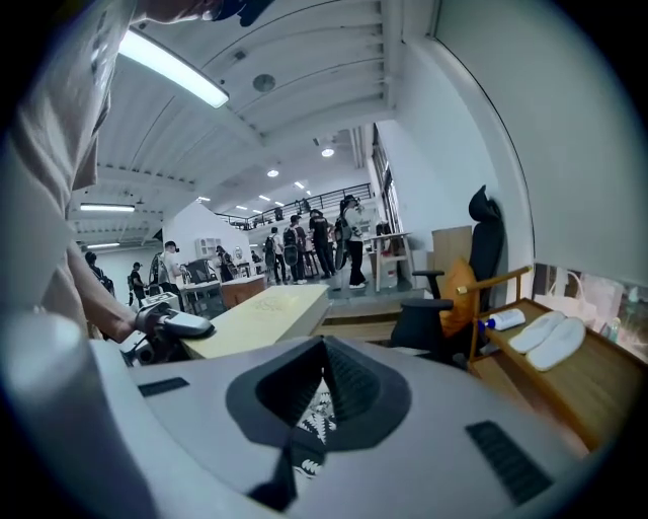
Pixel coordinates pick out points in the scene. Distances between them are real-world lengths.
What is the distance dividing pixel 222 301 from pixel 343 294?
243.3 cm

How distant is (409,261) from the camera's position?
71.34 inches

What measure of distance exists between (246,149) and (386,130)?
8.002ft

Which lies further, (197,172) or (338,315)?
(197,172)

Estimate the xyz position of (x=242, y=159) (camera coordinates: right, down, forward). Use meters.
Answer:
(-1.410, -1.668, 2.063)

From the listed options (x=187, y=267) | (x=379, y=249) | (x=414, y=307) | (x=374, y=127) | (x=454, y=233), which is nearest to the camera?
(x=414, y=307)

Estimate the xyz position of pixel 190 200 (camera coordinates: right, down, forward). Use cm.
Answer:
(-309.9, -135.9, 262.9)

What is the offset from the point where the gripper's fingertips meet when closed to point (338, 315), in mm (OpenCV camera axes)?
(143, 619, 1661)

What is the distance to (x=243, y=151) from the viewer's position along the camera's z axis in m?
2.018

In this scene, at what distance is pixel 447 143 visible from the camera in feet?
2.640

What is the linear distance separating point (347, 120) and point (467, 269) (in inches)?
87.29

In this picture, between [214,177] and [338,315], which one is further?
[214,177]

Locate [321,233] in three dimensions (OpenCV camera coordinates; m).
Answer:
(-0.136, -0.604, 3.436)

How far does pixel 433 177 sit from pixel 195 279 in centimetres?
480.9

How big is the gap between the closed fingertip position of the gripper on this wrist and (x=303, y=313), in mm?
143

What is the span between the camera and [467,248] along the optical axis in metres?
0.874

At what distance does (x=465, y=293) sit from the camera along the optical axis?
427mm

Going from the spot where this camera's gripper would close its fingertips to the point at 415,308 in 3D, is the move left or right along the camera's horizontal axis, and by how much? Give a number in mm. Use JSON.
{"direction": "right", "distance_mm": 411}

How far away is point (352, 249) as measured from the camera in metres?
2.395

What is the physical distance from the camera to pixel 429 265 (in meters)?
1.637

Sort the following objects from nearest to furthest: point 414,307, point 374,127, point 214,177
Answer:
1. point 414,307
2. point 214,177
3. point 374,127

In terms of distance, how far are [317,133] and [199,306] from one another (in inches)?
159.94

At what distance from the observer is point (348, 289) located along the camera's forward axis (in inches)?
95.88

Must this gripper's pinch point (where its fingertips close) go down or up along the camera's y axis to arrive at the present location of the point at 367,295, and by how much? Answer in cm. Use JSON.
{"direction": "down", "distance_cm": 43.4}

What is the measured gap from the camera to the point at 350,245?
7.801ft

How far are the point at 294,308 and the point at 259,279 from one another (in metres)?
2.261

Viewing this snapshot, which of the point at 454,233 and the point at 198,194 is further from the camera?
the point at 198,194
